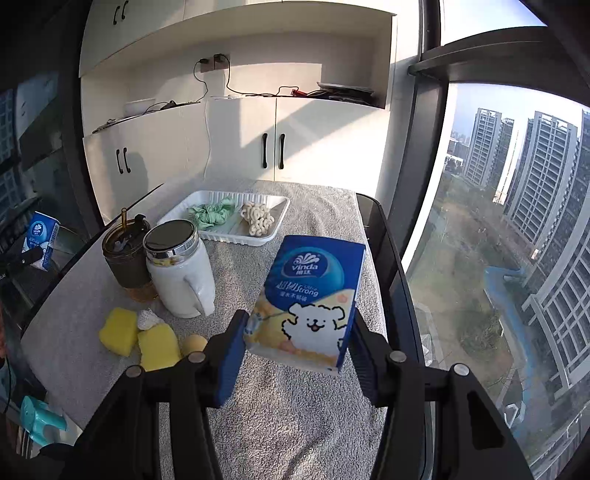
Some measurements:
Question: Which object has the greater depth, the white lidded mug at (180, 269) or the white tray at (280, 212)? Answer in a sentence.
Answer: That's the white tray.

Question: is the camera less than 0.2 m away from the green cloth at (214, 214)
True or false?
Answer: False.

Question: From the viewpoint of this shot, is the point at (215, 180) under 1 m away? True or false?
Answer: True.

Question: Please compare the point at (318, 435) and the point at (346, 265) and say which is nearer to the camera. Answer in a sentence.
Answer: The point at (346, 265) is closer to the camera.

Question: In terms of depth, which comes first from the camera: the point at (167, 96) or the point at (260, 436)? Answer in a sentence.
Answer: The point at (260, 436) is closer to the camera.

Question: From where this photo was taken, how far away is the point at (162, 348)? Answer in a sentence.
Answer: That's 0.229 m.

